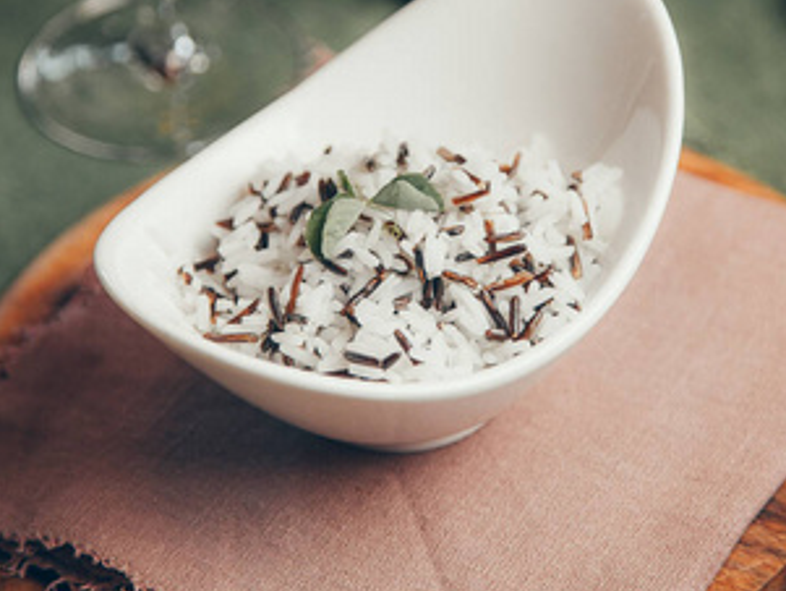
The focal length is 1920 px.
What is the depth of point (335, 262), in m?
0.416
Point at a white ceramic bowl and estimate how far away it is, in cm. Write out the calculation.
Position in the image: (437, 92)
Endpoints: (176, 349), (661, 3)
Size in pixels = √((661 − 176)² + (349 − 3)²) = 596 px
Physical size ≈ 14.7 cm
Depth = focal length × physical size ÷ size in pixels = 1920 × 14.7 ÷ 596 = 47.4 cm
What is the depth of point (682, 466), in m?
0.438
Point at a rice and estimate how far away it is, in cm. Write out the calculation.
Position in the image: (403, 262)
Endpoints: (184, 294), (612, 226)
Size in pixels = √((612 − 184)² + (294 − 226)²) = 433 px
Physical size ≈ 9.5 cm
Depth = focal length × physical size ÷ size in pixels = 1920 × 9.5 ÷ 433 = 42.1 cm
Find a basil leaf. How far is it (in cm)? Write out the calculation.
Position in the image: (411, 194)
Endpoints: (379, 192), (442, 197)
Size in pixels = √((442 − 379)² + (197 − 192)²) = 63 px
Physical size ≈ 1.4 cm
Depth = focal length × physical size ÷ size in pixels = 1920 × 1.4 ÷ 63 = 42.7 cm
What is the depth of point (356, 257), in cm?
41.6
